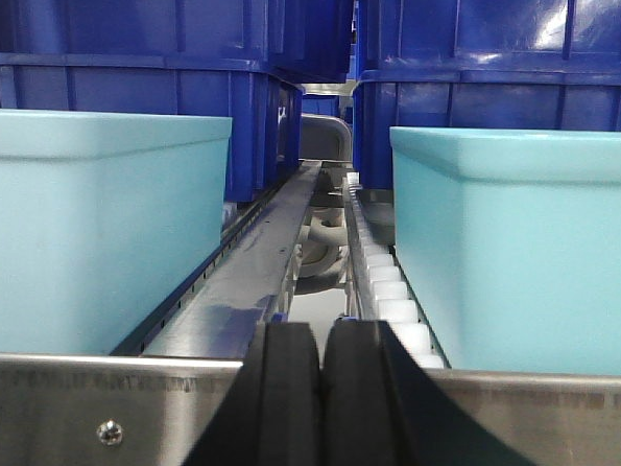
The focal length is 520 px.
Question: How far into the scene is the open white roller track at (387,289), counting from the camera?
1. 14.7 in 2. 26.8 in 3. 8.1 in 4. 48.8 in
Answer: 1

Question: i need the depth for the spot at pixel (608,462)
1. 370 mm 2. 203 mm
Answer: 2

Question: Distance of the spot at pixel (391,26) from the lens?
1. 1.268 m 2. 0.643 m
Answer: 2

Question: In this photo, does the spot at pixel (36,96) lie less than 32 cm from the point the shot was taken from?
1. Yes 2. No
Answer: 2

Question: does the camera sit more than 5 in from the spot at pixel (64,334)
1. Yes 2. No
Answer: 1

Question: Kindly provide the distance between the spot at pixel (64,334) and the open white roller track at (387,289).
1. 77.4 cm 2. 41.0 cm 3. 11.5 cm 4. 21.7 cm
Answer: 4

